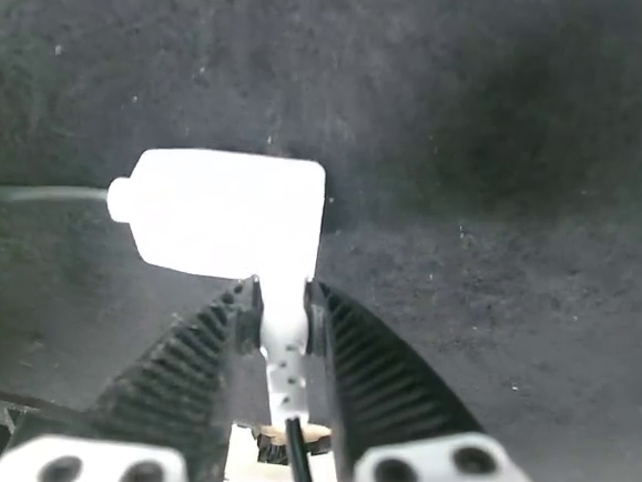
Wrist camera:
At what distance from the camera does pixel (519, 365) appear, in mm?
191 mm
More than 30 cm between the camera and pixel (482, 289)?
nope
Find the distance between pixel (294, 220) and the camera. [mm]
120 mm
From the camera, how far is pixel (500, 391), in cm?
20.5 cm
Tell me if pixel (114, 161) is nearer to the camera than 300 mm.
yep
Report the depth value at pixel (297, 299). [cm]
12.6 cm
